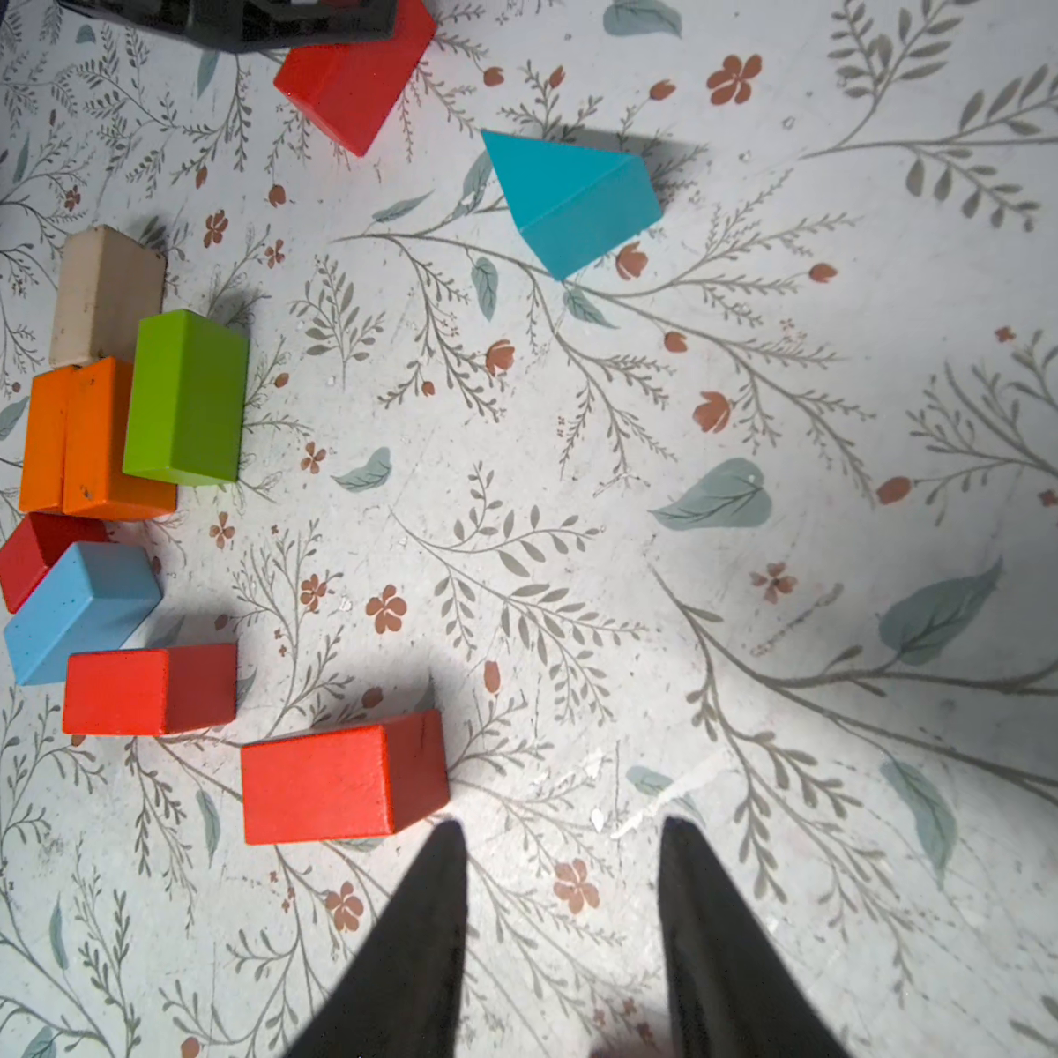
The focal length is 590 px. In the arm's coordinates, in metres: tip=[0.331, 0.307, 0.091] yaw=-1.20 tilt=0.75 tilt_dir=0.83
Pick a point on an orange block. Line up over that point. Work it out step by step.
Orange block: pixel (52, 387)
Spot straight below the gripper: (679, 765)
Error right in the picture ≈ -0.267 m
Error up in the picture ≈ 0.133 m
Picture right, in the arm's axes = (cos(yaw), sin(yaw)) = (cos(-1.20), sin(-1.20)) = (0.362, -0.932)
Picture up, in the arm's axes = (-sin(yaw), cos(yaw)) = (0.932, 0.362)
Move = error right * picture right + error up * picture up = -0.267 * (0.362, -0.932) + 0.133 * (0.932, 0.362) = (0.027, 0.297) m
New position = tip + move = (0.331, 0.307) + (0.027, 0.297) = (0.358, 0.604) m
Distance to move = sqrt(0.027^2 + 0.297^2) = 0.298 m
Lined up before moving (within 0.02 m)? 0.298 >= 0.02, so no
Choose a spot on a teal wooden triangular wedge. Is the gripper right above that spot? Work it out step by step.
Teal wooden triangular wedge: pixel (581, 196)
Spot straight below the gripper: (679, 765)
Error right in the picture ≈ -0.017 m
Error up in the picture ≈ 0.150 m
Picture right, in the arm's axes = (cos(yaw), sin(yaw)) = (cos(-1.20), sin(-1.20)) = (0.362, -0.932)
Picture up, in the arm's axes = (-sin(yaw), cos(yaw)) = (0.932, 0.362)
Move = error right * picture right + error up * picture up = -0.017 * (0.362, -0.932) + 0.150 * (0.932, 0.362) = (0.134, 0.070) m
New position = tip + move = (0.331, 0.307) + (0.134, 0.070) = (0.465, 0.377) m
Distance to move = sqrt(0.134^2 + 0.070^2) = 0.151 m
Lined up (within 0.02 m)? 0.151 >= 0.02, so no
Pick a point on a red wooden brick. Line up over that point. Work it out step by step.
Red wooden brick: pixel (358, 780)
Spot straight below the gripper: (679, 765)
Error right in the picture ≈ -0.089 m
Error up in the picture ≈ -0.006 m
Picture right, in the arm's axes = (cos(yaw), sin(yaw)) = (cos(-1.20), sin(-1.20)) = (0.362, -0.932)
Picture up, in the arm's axes = (-sin(yaw), cos(yaw)) = (0.932, 0.362)
Move = error right * picture right + error up * picture up = -0.089 * (0.362, -0.932) + (-0.006) * (0.932, 0.362) = (-0.038, 0.081) m
New position = tip + move = (0.331, 0.307) + (-0.038, 0.081) = (0.293, 0.388) m
Distance to move = sqrt((-0.038)^2 + 0.081^2) = 0.089 m
Lined up before moving (within 0.02 m)? 0.089 >= 0.02, so no
